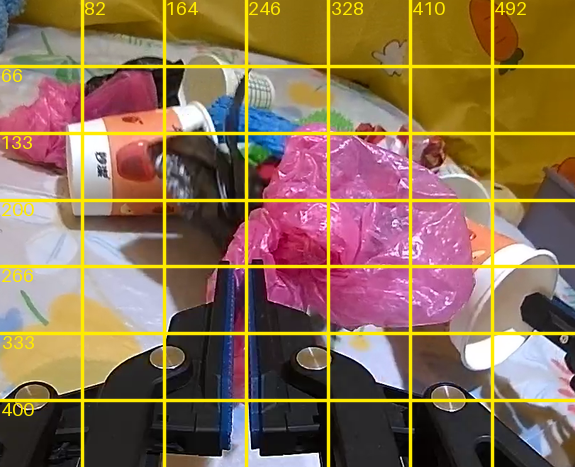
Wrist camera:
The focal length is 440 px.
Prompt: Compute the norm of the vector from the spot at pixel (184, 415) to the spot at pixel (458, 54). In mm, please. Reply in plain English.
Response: I'd say 755 millimeters.

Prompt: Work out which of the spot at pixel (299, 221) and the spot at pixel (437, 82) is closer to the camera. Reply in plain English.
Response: the spot at pixel (299, 221)

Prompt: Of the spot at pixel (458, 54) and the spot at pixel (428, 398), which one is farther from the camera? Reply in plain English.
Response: The more distant is the spot at pixel (458, 54).

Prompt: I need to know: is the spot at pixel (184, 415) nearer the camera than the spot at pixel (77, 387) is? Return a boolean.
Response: true

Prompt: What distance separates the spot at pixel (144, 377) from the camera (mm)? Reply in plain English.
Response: 73 millimeters from the camera.

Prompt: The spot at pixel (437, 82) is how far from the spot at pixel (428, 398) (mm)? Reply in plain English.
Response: Around 707 millimeters, point to point.

